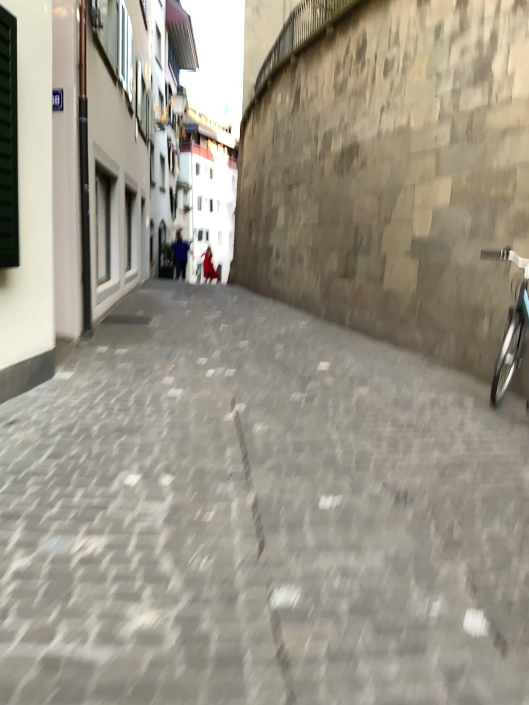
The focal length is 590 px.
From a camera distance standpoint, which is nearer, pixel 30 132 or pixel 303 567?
pixel 303 567

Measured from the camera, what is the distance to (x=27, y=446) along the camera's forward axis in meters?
3.25

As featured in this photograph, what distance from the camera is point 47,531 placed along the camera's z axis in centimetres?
236

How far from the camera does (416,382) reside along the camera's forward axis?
15.8ft

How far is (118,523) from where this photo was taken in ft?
8.16

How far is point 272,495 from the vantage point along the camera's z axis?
2.88m

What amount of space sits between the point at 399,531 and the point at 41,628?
1.48 meters

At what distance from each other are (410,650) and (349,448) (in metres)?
1.74

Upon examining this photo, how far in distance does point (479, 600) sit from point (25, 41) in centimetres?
411

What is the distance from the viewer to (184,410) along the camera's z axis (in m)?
4.16

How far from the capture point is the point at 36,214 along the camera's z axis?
13.5 ft

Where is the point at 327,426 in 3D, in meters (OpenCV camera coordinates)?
(0.43, 0.55, 3.90)

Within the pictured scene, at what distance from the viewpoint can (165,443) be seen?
3502 millimetres

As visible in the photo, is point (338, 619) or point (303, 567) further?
point (303, 567)

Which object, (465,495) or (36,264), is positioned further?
(36,264)

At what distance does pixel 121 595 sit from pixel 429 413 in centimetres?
273

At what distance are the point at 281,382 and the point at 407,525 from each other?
2395 millimetres

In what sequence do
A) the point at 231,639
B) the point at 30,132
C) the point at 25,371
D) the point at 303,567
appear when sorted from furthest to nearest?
the point at 25,371 → the point at 30,132 → the point at 303,567 → the point at 231,639

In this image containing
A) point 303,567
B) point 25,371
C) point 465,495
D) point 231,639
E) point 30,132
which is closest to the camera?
point 231,639

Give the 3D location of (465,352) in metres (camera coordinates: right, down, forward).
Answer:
(1.71, 0.07, 4.98)

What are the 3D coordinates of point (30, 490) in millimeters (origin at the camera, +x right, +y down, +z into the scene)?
(-1076, 672, 2711)

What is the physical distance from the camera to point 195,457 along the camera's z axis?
3.34 m

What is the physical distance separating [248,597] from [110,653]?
52cm
